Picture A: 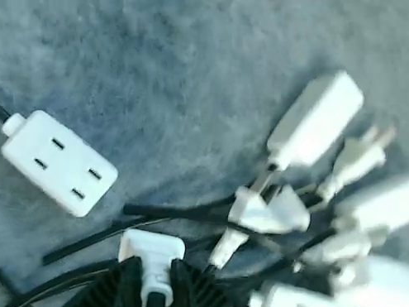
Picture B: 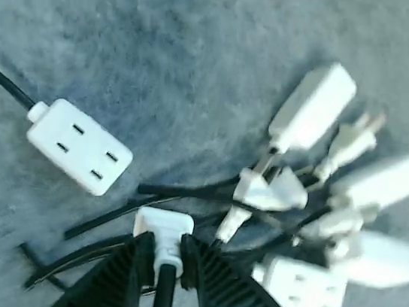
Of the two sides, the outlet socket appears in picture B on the left.
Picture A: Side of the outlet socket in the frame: left.
